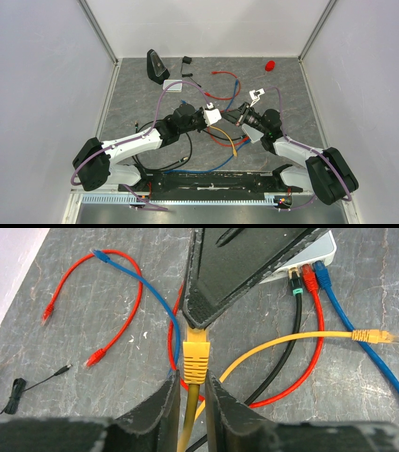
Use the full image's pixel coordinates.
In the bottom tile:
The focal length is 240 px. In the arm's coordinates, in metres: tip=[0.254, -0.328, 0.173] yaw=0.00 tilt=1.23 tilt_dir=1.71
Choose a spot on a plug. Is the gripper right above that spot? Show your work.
Plug: pixel (196, 357)
Where the gripper would land: (241, 399)
Offset right in the picture ≈ 0.015 m (measured in the arm's xy plane; from this camera angle, the point appears left of the landing spot)
Offset up in the picture ≈ 0.002 m
Picture right, in the arm's axes = (cos(yaw), sin(yaw)) = (cos(0.00), sin(0.00)) = (1.000, 0.000)
Picture up, in the arm's axes = (-sin(yaw), cos(yaw)) = (0.000, 1.000)
Move = offset right × picture right + offset up × picture up = 0.015 × (1.000, 0.000) + 0.002 × (0.000, 1.000) = (0.015, 0.002) m
Goal = tip + move = (0.254, -0.328) + (0.015, 0.002) = (0.269, -0.326) m
Distance to move = √(0.015² + 0.002²) = 0.015 m
Lined up (within 0.02 m)? 0.015 < 0.02, so yes
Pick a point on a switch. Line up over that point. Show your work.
Switch: pixel (321, 254)
Where the gripper would land: (241, 399)
Offset right in the picture ≈ 0.112 m
Offset up in the picture ≈ 0.164 m
Picture right, in the arm's axes = (cos(yaw), sin(yaw)) = (cos(0.00), sin(0.00)) = (1.000, 0.000)
Picture up, in the arm's axes = (-sin(yaw), cos(yaw)) = (0.000, 1.000)
Move = offset right × picture right + offset up × picture up = 0.112 × (1.000, 0.000) + 0.164 × (0.000, 1.000) = (0.112, 0.164) m
Goal = tip + move = (0.254, -0.328) + (0.112, 0.164) = (0.366, -0.164) m
Distance to move = √(0.112² + 0.164²) = 0.199 m
Lined up to begin with (within 0.02 m)? 0.199 ≥ 0.02, so no
